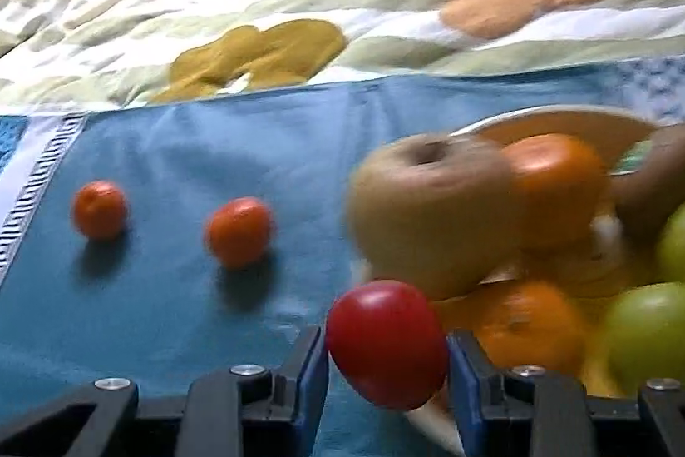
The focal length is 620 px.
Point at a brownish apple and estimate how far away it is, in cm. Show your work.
Pixel: (431, 205)
Opposite edges: (347, 216), (519, 216)
Size in pixels = 519 − 347 = 172 px
Real size ≈ 6.9 cm
Distance from the camera = focal length × real size / size in pixels = 620 × 6.9 / 172 = 24.9 cm
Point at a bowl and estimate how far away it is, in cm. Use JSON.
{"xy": [612, 129], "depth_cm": 31.6}
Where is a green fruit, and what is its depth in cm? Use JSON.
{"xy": [667, 329], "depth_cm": 21.3}
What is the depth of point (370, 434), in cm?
25.3
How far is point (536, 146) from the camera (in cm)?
28.7
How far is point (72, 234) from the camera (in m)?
0.372
